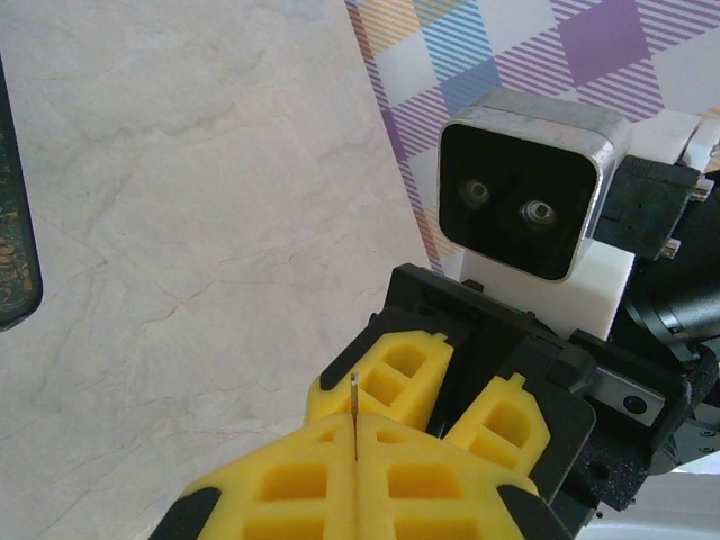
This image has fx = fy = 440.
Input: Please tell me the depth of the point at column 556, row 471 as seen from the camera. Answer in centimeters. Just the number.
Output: 10.2
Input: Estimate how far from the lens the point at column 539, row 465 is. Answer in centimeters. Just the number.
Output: 10.3
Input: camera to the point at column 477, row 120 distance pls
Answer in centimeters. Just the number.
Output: 11.3
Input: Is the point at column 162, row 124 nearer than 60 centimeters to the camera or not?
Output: Yes.
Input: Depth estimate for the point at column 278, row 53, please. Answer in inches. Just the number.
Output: 18.8
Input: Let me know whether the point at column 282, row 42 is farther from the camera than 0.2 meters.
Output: Yes.
